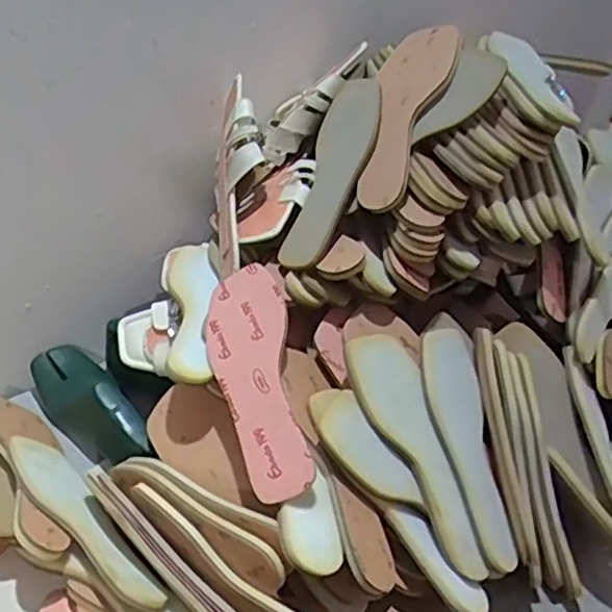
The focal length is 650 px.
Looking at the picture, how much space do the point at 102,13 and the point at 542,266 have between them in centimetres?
54.5

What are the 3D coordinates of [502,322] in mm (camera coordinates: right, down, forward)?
(242, 20, 802)

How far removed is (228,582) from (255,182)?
42.6cm

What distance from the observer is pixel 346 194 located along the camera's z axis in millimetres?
674

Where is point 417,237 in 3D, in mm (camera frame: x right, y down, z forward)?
(113, -69, 655)

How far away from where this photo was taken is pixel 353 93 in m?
0.709

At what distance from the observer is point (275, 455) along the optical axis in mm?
564

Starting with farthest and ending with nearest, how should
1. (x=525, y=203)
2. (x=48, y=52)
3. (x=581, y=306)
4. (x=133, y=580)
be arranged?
(x=581, y=306) > (x=525, y=203) > (x=48, y=52) > (x=133, y=580)

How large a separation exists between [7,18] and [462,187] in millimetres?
459

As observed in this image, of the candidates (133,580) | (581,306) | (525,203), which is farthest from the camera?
(581,306)

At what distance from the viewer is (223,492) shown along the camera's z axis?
24.39 inches

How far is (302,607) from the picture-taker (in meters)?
0.615

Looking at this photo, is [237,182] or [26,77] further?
[237,182]

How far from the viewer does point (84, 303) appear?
80.1 centimetres

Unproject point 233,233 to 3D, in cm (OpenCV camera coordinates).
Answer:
(-7.8, -7.8, 70.0)

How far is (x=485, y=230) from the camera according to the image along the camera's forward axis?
2.259 ft

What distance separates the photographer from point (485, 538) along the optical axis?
0.600 metres

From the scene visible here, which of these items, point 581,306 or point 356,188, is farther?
point 581,306

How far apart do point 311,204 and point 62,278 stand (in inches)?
12.07

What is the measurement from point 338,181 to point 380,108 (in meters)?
0.091

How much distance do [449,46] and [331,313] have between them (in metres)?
0.308

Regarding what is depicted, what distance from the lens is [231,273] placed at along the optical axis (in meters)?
0.689

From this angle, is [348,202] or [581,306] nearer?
[348,202]
